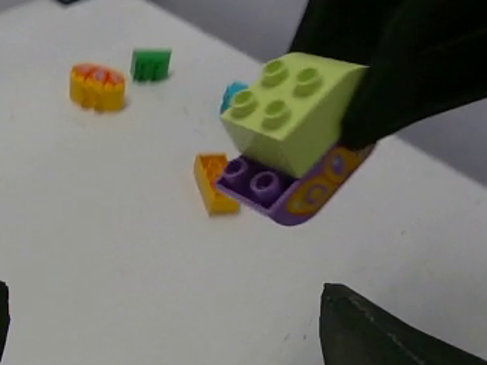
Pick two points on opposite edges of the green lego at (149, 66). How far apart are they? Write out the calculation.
True size ≈ 4.5 cm
Edges: (131, 66), (168, 66)
Size in the image = 168 − 131 = 37 px
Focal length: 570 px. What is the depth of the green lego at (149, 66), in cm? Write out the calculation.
Depth = focal length × true size ÷ size in the image = 570 × 4.5 ÷ 37 = 69.3 cm
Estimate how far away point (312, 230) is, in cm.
56.1
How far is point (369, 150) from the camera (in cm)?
20.2
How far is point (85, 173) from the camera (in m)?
0.562
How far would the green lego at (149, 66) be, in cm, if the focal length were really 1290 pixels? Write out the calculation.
Depth = focal length × true size ÷ size in the image = 1290 × 4.5 ÷ 37 = 156.9 cm
